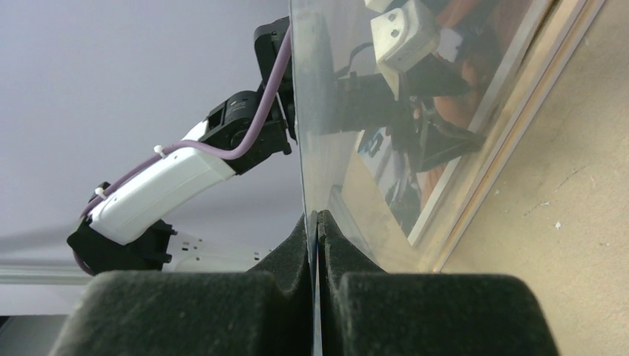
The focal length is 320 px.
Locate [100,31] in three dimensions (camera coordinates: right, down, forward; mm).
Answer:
(-392, -271, 566)

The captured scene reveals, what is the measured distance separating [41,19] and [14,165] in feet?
0.955

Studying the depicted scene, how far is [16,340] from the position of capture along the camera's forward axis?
1774 millimetres

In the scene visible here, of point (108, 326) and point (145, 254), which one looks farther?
point (145, 254)

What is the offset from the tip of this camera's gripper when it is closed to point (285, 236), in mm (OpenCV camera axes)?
(-93, 128, 717)

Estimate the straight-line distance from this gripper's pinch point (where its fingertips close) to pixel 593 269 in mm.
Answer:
236

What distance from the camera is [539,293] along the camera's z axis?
28.1cm

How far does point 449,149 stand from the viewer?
35.4 centimetres

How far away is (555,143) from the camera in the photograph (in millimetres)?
281

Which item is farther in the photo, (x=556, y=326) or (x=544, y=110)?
(x=544, y=110)

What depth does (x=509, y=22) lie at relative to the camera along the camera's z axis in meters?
0.304

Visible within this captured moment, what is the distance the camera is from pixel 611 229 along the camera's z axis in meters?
0.235

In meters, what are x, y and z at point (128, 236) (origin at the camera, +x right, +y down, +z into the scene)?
(-0.231, 0.063, 0.385)

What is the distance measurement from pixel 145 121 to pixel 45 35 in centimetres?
20.2

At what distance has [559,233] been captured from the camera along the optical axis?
269mm

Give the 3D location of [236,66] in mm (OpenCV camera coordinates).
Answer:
(-167, -234, 642)

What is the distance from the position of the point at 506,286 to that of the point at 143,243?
0.459m

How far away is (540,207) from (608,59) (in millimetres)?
128

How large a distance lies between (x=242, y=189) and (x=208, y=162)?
44.0 centimetres

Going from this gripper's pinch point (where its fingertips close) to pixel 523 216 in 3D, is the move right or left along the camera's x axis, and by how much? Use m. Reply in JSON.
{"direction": "right", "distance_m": 0.195}

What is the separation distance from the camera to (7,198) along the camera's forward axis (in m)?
0.656

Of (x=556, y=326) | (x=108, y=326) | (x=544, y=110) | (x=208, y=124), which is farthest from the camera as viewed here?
(x=208, y=124)

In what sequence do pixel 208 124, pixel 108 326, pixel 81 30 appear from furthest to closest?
pixel 81 30 → pixel 208 124 → pixel 108 326

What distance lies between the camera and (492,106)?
0.330 metres

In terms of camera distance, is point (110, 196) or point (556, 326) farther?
point (110, 196)

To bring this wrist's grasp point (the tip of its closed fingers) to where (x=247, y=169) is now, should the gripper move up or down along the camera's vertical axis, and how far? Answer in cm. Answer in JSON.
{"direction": "up", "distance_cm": 3.0}

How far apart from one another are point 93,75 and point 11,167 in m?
0.257
